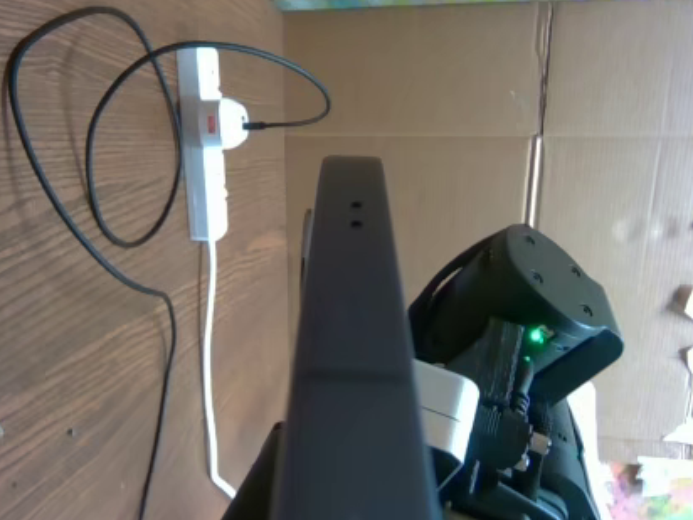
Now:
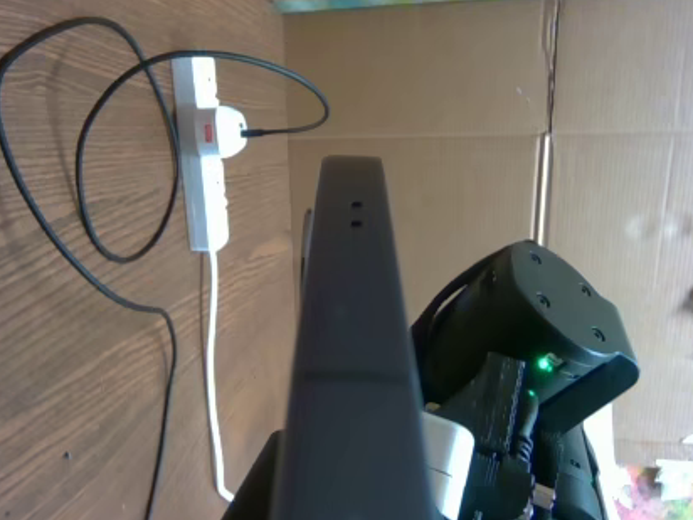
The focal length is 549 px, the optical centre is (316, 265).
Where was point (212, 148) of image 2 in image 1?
[215, 140]
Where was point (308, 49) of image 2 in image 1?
[307, 47]
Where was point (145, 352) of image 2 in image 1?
[146, 336]
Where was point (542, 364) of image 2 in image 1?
[534, 336]
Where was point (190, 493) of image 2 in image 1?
[185, 478]
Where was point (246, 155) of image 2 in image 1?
[246, 148]
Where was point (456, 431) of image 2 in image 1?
[463, 383]
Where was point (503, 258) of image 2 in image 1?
[500, 238]
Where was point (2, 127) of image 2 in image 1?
[19, 109]
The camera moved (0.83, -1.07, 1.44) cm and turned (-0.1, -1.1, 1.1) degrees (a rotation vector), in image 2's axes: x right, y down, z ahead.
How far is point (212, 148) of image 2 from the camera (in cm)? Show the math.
Same point in image 1: (215, 140)
Lens distortion: small
With the camera's turn undone = (215, 140) rotated by (0.1, 1.1, -1.1) degrees = (223, 141)
Shift in x = 223 − 212 = 11 px
Pixels from centre = 223 − 316 = -93 px
Depth = (focal length × move right − pixels from centre × move ahead) ÷ shift = (549 × 0.83 − (-93) × 1.44) ÷ 11 = (455.67 − (-133.92)) ÷ 11 = 589.59 ÷ 11 = 53.6 cm
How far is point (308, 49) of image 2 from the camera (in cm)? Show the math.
Same point in image 1: (307, 47)
Lens distortion: small
With the camera's turn undone = (307, 47) rotated by (0.1, 1.1, -1.1) degrees = (313, 46)
Shift in x = 313 − 308 = 5 px, too small to triangulate
Depth by eye ≈ 95.3 cm
